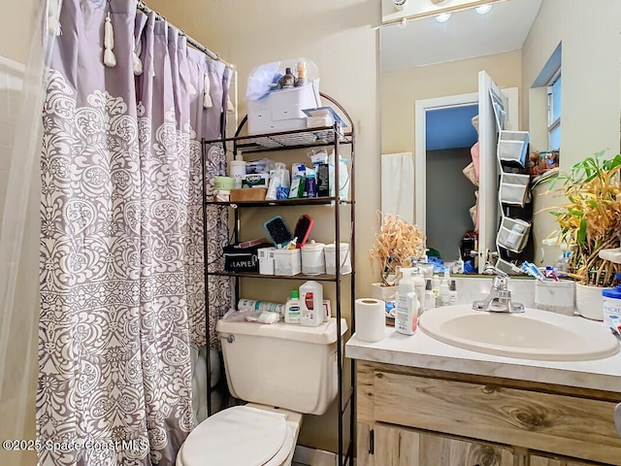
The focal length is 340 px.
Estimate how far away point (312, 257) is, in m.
1.339
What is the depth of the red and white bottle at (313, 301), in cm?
135.3
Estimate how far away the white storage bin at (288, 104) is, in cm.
132.7
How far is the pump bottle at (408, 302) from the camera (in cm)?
104.8
